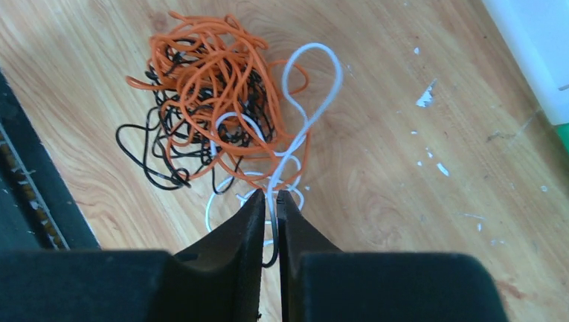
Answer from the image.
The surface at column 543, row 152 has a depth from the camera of 175 millimetres.
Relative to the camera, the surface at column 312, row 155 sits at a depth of 193 millimetres.
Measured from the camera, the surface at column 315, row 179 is 193 millimetres away.
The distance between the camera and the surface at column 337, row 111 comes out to 191 millimetres.
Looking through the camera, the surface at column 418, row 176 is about 185 millimetres away.
